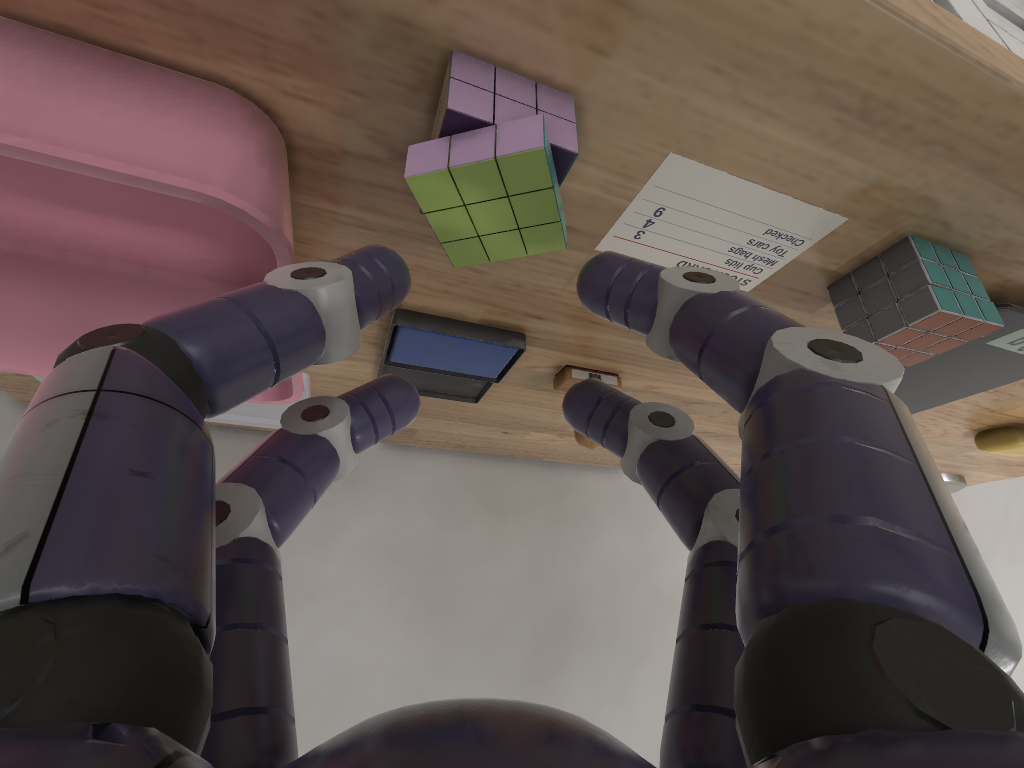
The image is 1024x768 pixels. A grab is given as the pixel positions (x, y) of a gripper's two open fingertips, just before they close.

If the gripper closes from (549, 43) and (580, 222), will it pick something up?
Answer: Yes

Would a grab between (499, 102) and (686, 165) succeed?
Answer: No

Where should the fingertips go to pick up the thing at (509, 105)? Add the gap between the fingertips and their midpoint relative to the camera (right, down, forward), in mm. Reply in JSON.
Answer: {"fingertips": [[390, 151], [593, 158]], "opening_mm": 90, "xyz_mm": [-9, -102, 206]}

